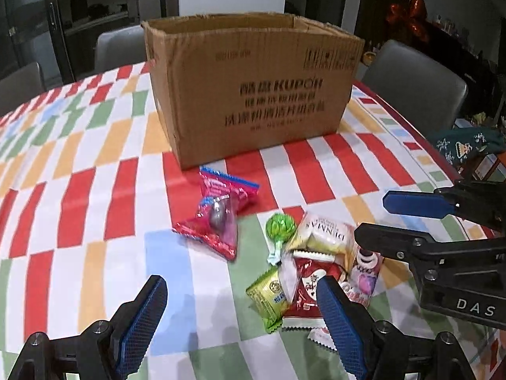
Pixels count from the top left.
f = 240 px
Is the small yellow-green packet at (265, 291) less wide than 4cm? Yes or no?
yes
Relative to where the green lollipop at (280, 225) is in the frame, is the brown cardboard box at (252, 81) up or down?
up
Using the wrist camera's axes, express the position of the brown cardboard box at (252, 81) relative to the small yellow-green packet at (265, 291) as left/right, up/down and forward/back distances.
0.7cm left, 18.1cm up, 3.9cm forward
